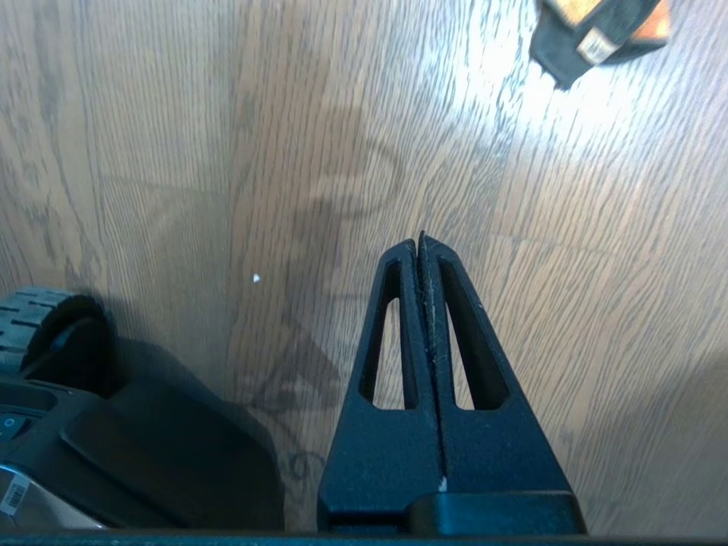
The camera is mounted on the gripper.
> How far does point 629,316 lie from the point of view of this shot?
about 47.5 cm
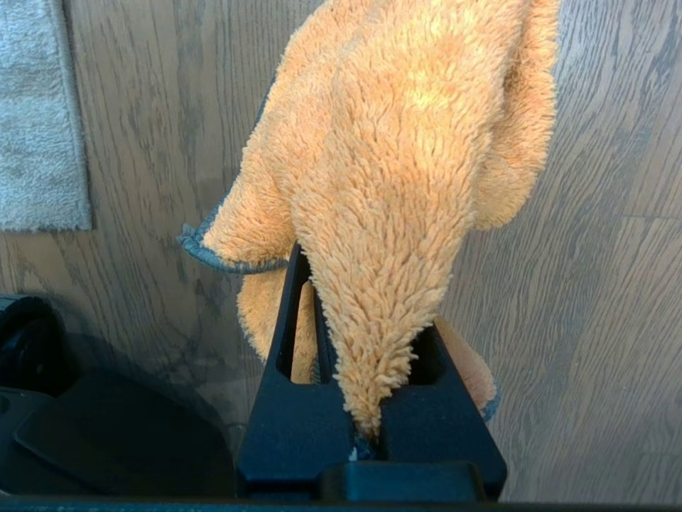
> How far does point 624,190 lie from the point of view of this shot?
about 46.7 cm
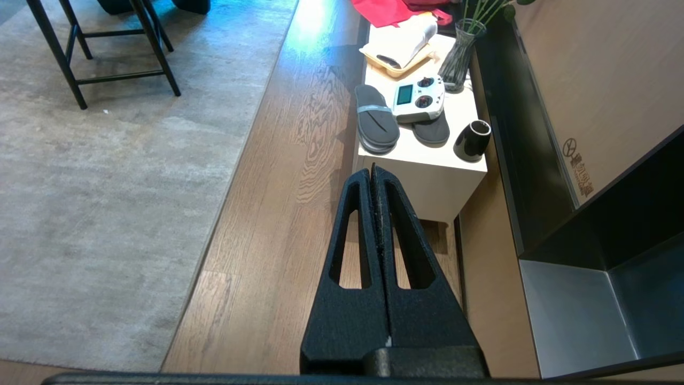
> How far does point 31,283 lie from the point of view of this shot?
about 108.0 cm
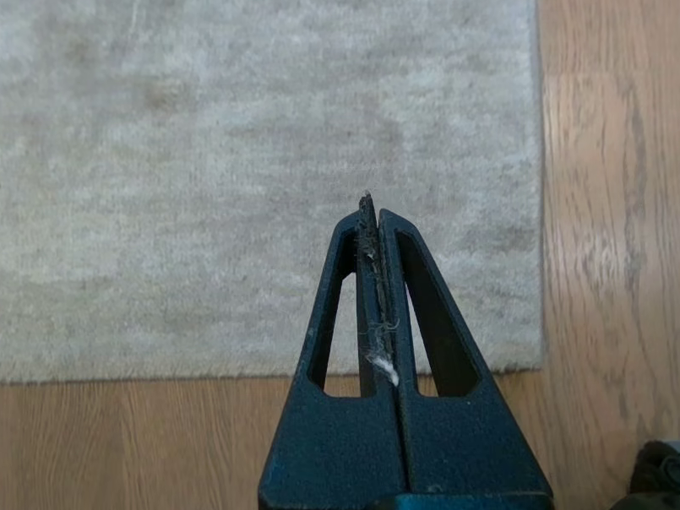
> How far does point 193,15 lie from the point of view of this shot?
about 64.8 cm
